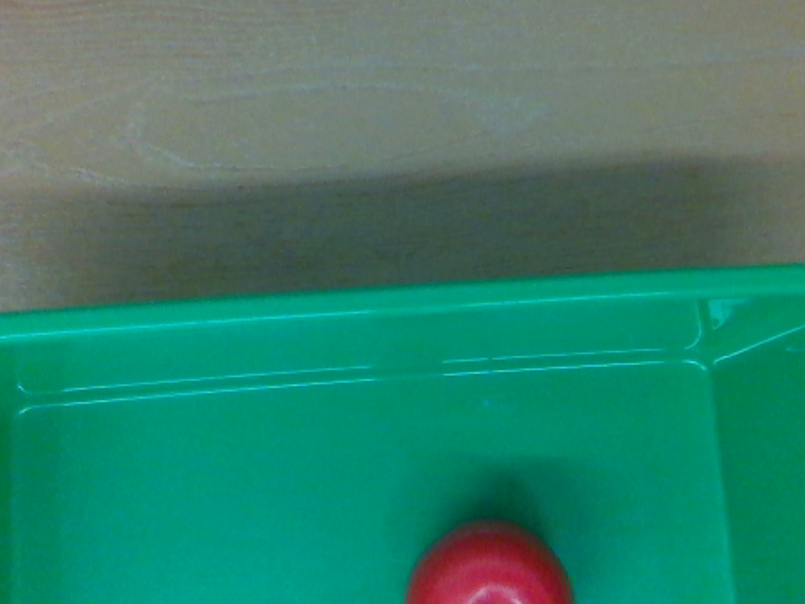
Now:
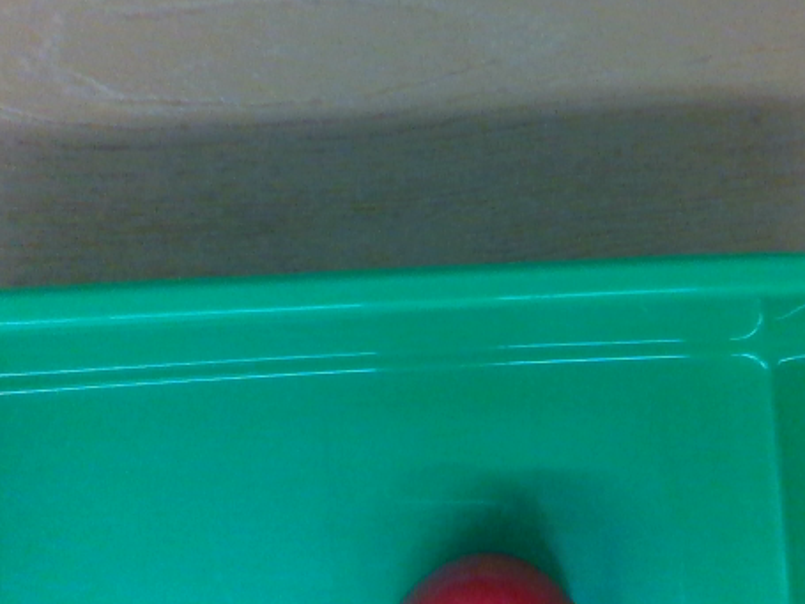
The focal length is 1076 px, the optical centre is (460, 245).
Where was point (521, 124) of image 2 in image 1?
[507, 182]
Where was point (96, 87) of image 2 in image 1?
[170, 158]
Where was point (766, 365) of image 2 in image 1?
[705, 368]
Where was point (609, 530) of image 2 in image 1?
[584, 505]
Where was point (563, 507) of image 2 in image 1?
[547, 487]
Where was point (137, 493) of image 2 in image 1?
[204, 481]
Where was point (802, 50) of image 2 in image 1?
[727, 121]
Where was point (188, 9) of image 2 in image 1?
[242, 95]
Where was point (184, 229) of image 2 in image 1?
[240, 268]
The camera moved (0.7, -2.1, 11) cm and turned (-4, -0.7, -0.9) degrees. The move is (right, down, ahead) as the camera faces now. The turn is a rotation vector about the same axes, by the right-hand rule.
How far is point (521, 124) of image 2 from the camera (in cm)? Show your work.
Same point in image 1: (507, 182)
Lens distortion: small
Corrected for the turn = (507, 182) rotated by (4, 0.7, 0.9) degrees = (522, 107)
Parallax in y = 107 - 124 = -17 px
Pixels from centre = 107 - 245 = -138 px
Depth = (focal length × move down - pixels from centre × move ahead) / parallax = (1076 × (-2.1) - (-138) × 11) / (-17) = (-2259.6 - (-1518)) / (-17) = -741.6 / (-17) = 43.6 cm
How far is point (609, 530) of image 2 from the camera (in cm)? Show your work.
Same point in image 1: (584, 505)
Lens distortion: small
Corrected for the turn = (584, 505) rotated by (4, 0.7, 0.9) degrees = (592, 429)
Parallax in y = 429 - 530 = -101 px
Pixels from centre = 429 - 245 = 184 px
Depth = (focal length × move down - pixels from centre × move ahead) / parallax = (1076 × (-2.1) - 184 × 11) / (-101) = (-2259.6 - 2024) / (-101) = -4283.6 / (-101) = 42.4 cm
